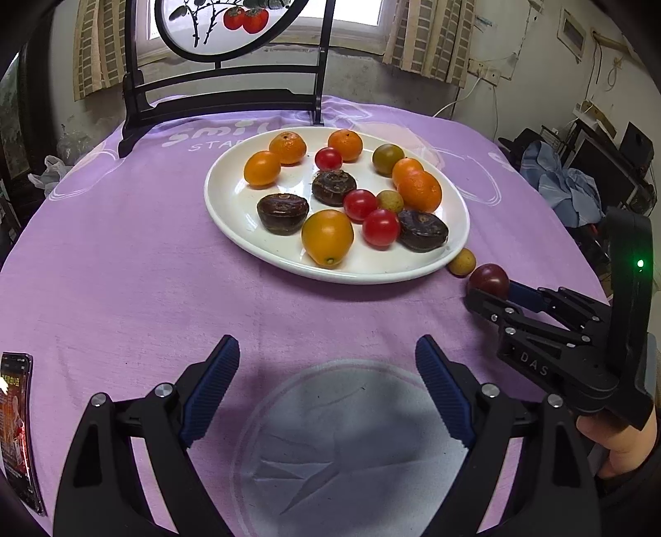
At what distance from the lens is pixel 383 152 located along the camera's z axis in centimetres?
27.1

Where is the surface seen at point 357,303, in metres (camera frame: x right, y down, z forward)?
(0.023, 0.023, 0.182)

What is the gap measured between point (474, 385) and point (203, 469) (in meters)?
0.145

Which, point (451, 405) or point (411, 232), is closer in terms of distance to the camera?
point (451, 405)

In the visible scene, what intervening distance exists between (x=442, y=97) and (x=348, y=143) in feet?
3.174

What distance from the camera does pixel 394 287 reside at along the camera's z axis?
19.5 cm

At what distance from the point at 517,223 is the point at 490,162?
0.610 feet

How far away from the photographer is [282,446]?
11.7cm

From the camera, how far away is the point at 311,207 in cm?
23.3

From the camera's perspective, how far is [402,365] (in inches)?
6.14

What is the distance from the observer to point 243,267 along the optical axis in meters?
0.188

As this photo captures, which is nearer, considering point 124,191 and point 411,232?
point 411,232

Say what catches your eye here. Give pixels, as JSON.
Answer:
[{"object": "window", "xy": [342, 16]}]

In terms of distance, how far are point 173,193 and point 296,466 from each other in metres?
0.275

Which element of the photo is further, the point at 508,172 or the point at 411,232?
the point at 508,172

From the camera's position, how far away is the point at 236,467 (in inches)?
4.11

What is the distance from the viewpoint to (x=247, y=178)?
0.233 meters

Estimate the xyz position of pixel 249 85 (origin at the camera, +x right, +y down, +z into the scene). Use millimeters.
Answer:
(-309, -747, 783)
